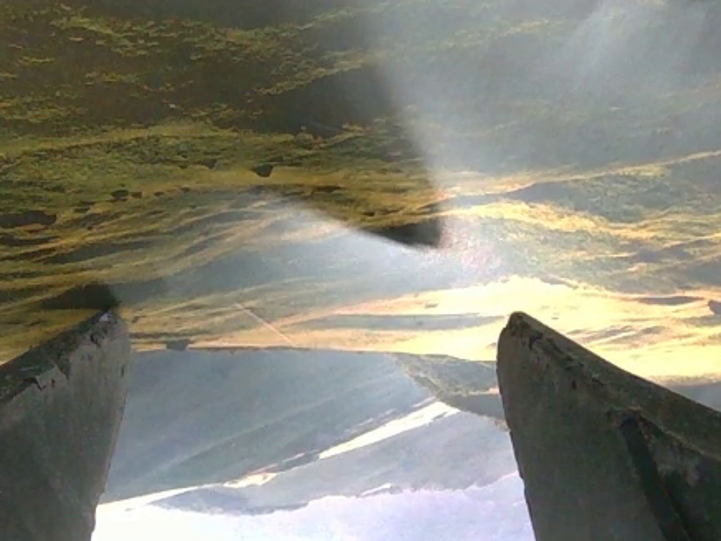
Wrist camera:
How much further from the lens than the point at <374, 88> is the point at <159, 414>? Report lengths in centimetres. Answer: 3.0 cm
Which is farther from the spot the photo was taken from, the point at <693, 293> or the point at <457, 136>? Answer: the point at <693, 293>
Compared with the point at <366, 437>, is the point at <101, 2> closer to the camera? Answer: yes
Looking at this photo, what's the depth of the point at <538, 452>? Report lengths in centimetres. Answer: 12.3 cm
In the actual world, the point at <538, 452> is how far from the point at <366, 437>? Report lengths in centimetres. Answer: 7.7 cm
